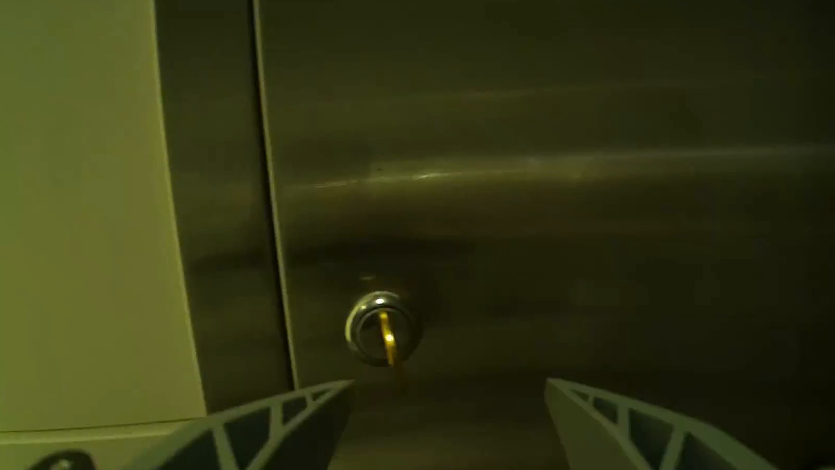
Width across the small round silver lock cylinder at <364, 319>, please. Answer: 0.021 meters
